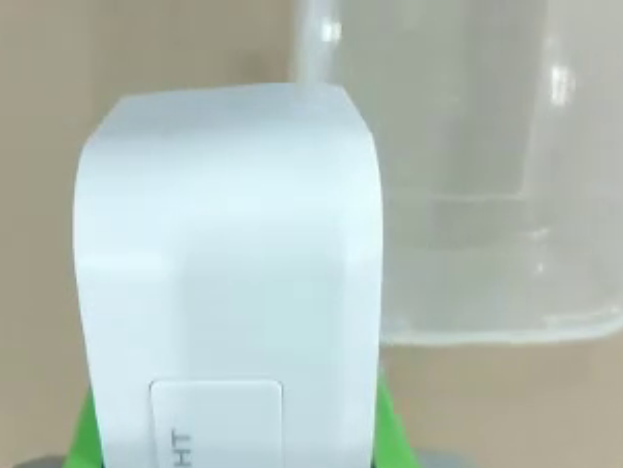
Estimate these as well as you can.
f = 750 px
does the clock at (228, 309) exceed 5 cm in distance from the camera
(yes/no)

Yes.

